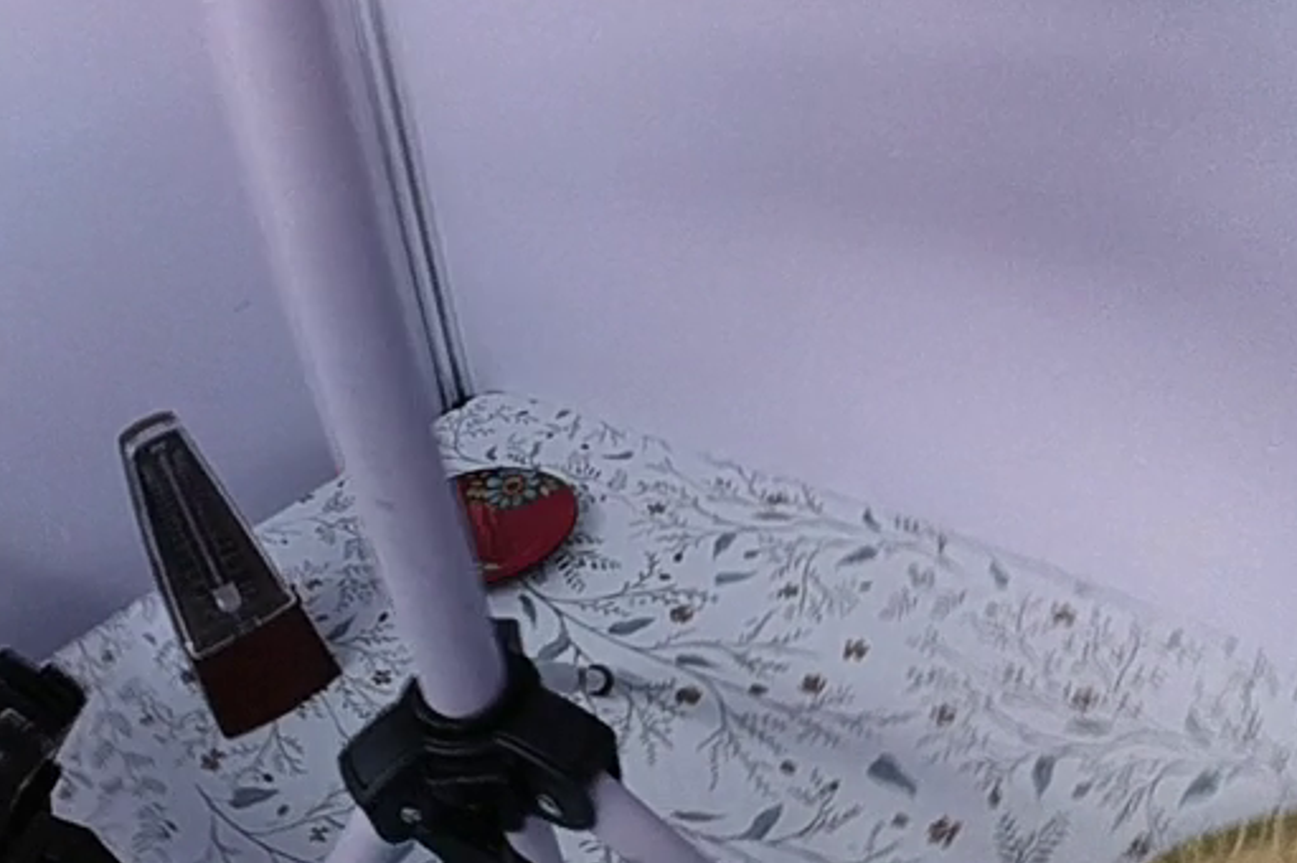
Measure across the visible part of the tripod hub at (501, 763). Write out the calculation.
Real span ≈ 4.5 cm
Edges: (419, 842), (568, 700)
Span in pixels = sqrt((568 - 419)^2 + (842 - 700)^2) = 206 px
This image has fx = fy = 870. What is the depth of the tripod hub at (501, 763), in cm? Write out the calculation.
Distance = focal length * real span / span in pixels = 870 * 4.5 / 206 = 19.0 cm
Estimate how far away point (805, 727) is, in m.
0.471
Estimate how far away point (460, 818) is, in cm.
17.7
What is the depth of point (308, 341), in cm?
13.4
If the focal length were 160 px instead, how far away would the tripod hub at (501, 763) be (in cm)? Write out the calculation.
Distance = focal length * real span / span in pixels = 160 * 4.5 / 206 = 3.5 cm
